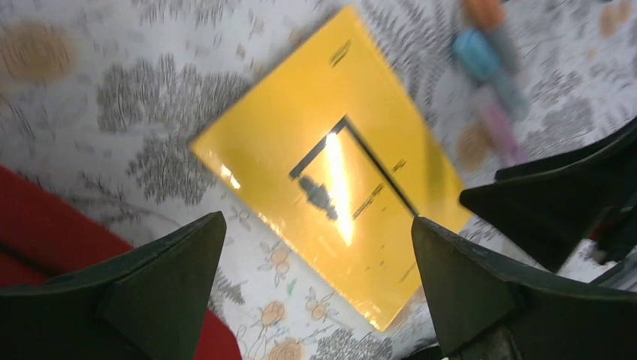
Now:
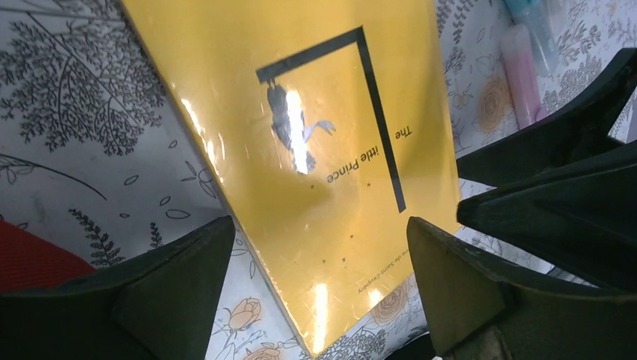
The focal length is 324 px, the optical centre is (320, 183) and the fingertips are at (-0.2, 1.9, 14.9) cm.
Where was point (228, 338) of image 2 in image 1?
[261, 331]
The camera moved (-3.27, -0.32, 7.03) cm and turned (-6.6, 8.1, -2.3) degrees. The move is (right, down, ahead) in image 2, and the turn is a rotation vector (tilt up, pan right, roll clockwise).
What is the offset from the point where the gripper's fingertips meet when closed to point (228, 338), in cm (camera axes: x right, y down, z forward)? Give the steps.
In image 1: (261, 331)
Lens distortion: small
With the camera's turn undone = (261, 331) rotated by (6.6, -8.1, 2.3) degrees = (211, 289)
Disparity in y = 289 - 338 = -49 px
Pixels from centre = 289 - 183 = 106 px
Depth = (focal length * move down - pixels from centre * move ahead) / disparity = (324 * (-0.32) - 106 * 7.03) / (-49) = (-103.68 - 745.18) / (-49) = -848.86 / (-49) = 17.3 cm
Right of the camera = (x - centre x) * depth / focal length = (228 - 320) * 17.3 / 324 = -4.9 cm
Down from the camera = (y - centre y) * depth / focal length = (338 - 183) * 17.3 / 324 = 8.3 cm
Offset = (right, down, depth) - fingertips = (-4.9, 8.3, 17.3) - (-0.2, 1.9, 14.9) = (-4.7, 6.4, 2.4) cm
Between the fingers? no
